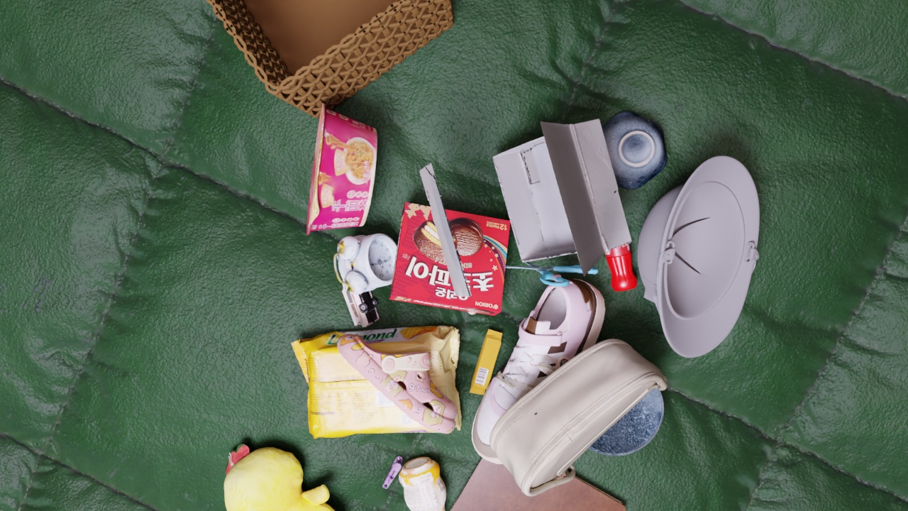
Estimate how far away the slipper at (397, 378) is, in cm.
87.7
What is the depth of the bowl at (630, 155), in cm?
92.1
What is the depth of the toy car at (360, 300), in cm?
96.5
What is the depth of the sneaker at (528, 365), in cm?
90.2
